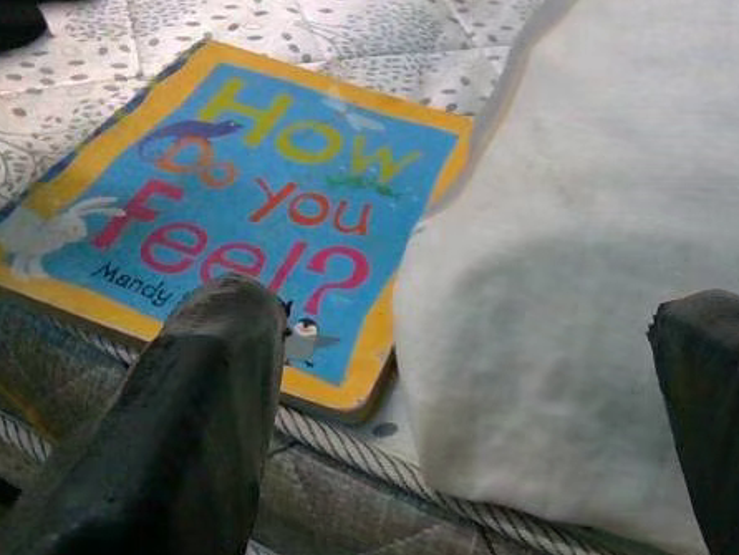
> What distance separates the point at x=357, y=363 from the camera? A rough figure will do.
Looks like 25 cm.
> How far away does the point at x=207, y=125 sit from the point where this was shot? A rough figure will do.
Looks like 34 cm.
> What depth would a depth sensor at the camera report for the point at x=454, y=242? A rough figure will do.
Roughly 20 cm from the viewpoint.
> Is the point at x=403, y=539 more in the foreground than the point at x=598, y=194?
no
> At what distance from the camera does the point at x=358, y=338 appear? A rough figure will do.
Maybe 26 cm.
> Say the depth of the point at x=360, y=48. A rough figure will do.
Close to 41 cm.
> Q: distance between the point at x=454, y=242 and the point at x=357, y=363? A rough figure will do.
About 7 cm.
